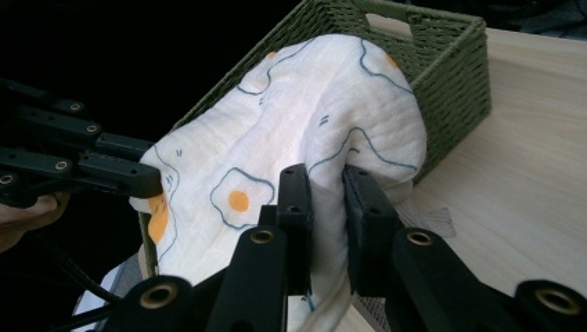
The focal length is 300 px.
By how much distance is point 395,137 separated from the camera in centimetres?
10.6

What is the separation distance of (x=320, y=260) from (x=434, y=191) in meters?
0.270

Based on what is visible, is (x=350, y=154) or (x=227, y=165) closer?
(x=350, y=154)

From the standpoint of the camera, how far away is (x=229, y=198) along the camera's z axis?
130 millimetres

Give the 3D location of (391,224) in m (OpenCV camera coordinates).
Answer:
(0.024, 0.014, 0.073)

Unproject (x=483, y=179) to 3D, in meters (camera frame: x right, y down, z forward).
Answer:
(0.191, 0.013, 0.299)

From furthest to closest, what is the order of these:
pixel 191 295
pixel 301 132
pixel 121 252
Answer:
pixel 121 252 → pixel 301 132 → pixel 191 295

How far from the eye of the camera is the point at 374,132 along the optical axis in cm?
10.4

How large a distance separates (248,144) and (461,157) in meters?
0.276

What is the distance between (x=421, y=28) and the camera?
1.041 feet

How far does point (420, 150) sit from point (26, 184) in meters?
0.185

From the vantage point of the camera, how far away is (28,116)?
0.570 feet

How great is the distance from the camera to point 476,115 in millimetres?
320

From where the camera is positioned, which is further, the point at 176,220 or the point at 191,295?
the point at 176,220

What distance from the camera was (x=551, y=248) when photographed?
245 mm

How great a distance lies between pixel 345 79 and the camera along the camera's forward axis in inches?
4.57

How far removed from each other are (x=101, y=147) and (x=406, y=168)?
169 millimetres

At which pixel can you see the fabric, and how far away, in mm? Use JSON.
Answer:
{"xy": [305, 118], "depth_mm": 123}
